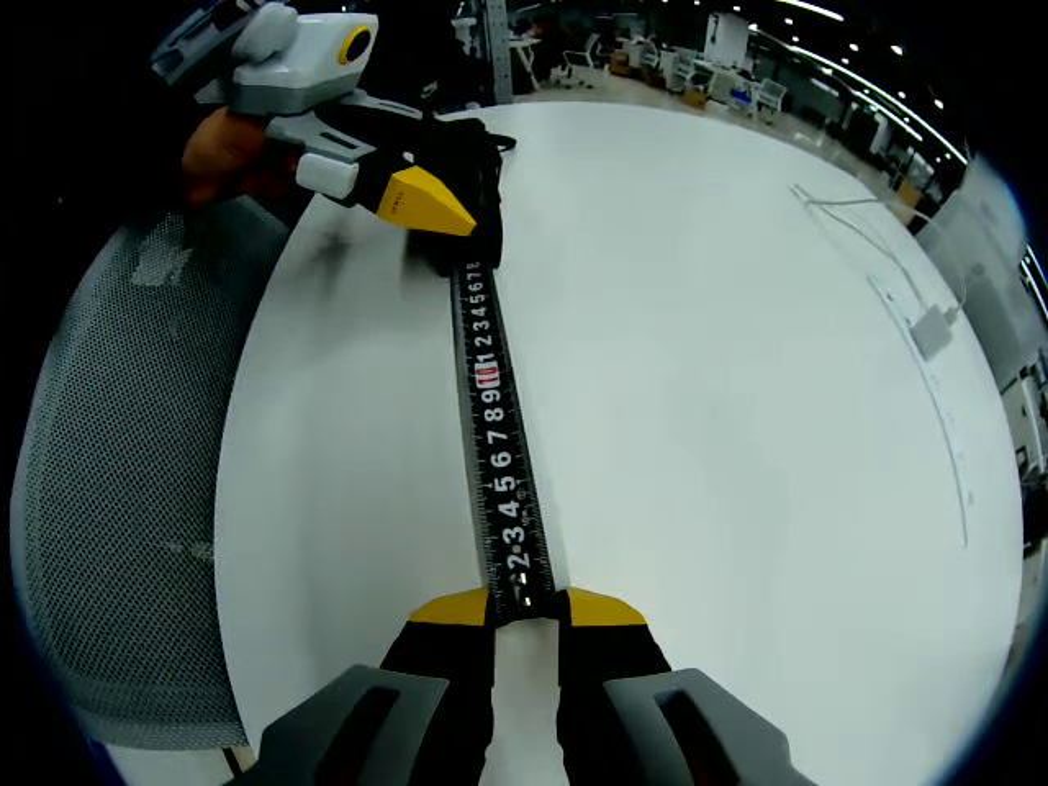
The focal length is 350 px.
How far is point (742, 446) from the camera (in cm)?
14.2
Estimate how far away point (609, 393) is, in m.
0.153
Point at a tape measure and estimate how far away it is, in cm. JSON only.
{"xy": [508, 514], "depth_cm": 11.7}
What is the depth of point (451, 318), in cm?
17.8
